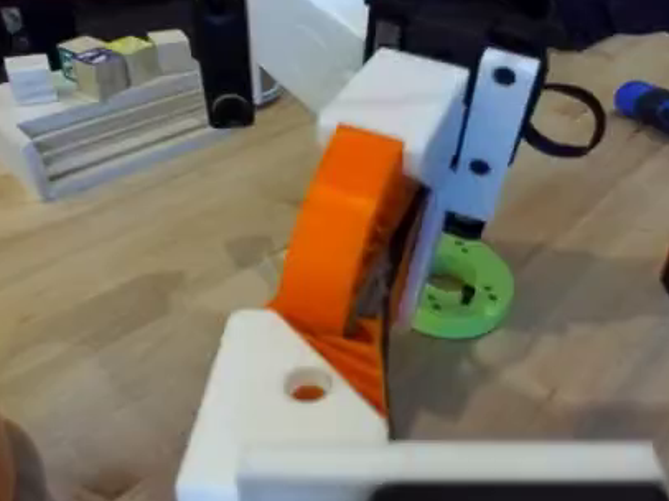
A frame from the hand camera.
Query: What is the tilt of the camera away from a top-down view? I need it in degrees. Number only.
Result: 50
